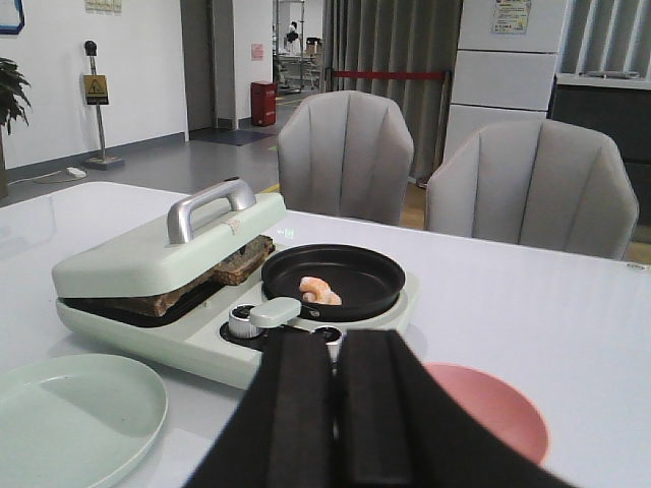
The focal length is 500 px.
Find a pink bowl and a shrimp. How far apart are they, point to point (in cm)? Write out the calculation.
Pink bowl: pixel (493, 402), depth ≈ 44.2 cm
Shrimp: pixel (317, 292), depth ≈ 53.4 cm
Gap across the image ≈ 17.7 cm
Depth gap = 53.4 − 44.2 = 9.2 cm
Distance = √(gap across the image² + depth gap²) = √(17.7² + 9.2²) = 19.9 cm
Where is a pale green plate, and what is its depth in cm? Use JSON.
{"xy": [82, 416], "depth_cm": 44.4}
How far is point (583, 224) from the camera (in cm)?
119.4
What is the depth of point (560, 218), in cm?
123.9
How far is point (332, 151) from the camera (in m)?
1.85
